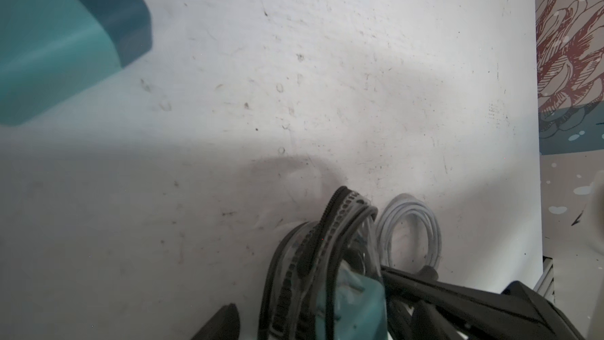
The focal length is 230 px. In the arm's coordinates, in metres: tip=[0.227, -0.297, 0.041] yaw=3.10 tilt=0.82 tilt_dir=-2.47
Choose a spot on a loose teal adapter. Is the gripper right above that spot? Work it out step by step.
Loose teal adapter: pixel (53, 50)
Going straight down, the gripper lands at: (324, 315)
Gap right in the picture ~ -0.076 m
Gap up in the picture ~ 0.078 m
Picture right, in the arm's axes = (cos(yaw), sin(yaw)) = (cos(3.10), sin(3.10)) = (-0.999, 0.042)
Picture up, in the arm's axes = (-sin(yaw), cos(yaw)) = (-0.042, -0.999)
Move = gap right * picture right + gap up * picture up = -0.076 * (-0.999, 0.042) + 0.078 * (-0.042, -0.999) = (0.073, -0.081) m
Target = tip + move = (0.227, -0.297) + (0.073, -0.081) = (0.300, -0.378) m
Length of the move = sqrt(0.073**2 + (-0.081)**2) = 0.109 m
Lined up (within 0.02 m)? 0.109 >= 0.02, so no
